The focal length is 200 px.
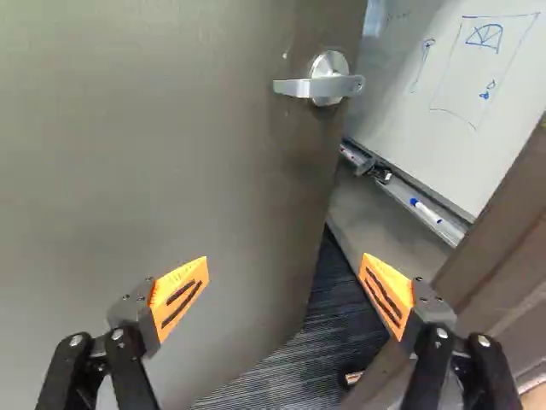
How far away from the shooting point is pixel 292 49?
0.308m

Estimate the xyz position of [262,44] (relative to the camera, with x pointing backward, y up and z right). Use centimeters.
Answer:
(-28.4, 23.9, -2.7)

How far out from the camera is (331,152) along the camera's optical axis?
0.469 meters

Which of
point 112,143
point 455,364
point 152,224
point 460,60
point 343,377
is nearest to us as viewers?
point 455,364

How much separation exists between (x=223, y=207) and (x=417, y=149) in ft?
2.218

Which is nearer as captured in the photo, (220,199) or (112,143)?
(112,143)

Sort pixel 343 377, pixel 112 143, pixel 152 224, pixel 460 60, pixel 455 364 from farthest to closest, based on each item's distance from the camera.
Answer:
pixel 343 377, pixel 460 60, pixel 152 224, pixel 112 143, pixel 455 364

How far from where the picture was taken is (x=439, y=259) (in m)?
0.733

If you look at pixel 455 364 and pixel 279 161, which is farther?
pixel 279 161

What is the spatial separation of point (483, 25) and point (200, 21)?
0.655m

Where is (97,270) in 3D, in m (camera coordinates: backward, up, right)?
(-0.323, -0.090, -0.295)

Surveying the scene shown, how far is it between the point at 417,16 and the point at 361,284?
1.222 metres

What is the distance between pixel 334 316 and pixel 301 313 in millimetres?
275

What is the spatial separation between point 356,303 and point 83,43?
1302 mm

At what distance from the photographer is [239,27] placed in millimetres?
260

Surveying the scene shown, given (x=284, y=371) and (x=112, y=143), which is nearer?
(x=112, y=143)

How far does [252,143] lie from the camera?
35.5 cm

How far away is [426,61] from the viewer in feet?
2.025

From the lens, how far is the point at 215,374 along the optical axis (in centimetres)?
71.6

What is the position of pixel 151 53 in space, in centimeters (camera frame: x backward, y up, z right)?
(-23.0, 18.5, -14.9)

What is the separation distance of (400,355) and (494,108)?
1.938 feet

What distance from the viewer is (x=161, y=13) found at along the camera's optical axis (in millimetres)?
216

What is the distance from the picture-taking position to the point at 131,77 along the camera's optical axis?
23.1 centimetres
